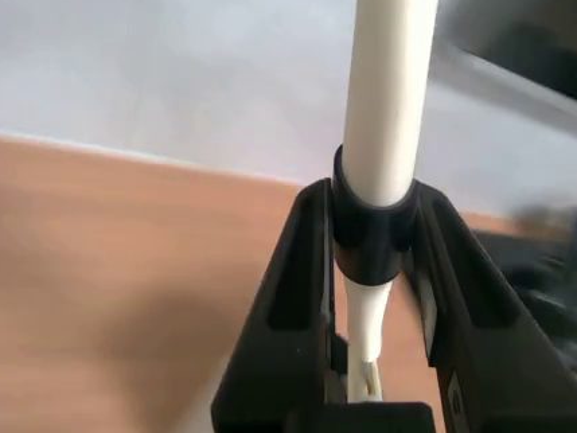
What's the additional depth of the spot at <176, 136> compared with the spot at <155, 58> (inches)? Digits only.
4.8
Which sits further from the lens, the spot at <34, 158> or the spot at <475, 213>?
spot at <475, 213>
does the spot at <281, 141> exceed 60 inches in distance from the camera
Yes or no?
No.
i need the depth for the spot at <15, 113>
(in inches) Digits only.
27.5
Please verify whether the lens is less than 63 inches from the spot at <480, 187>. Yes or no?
Yes.
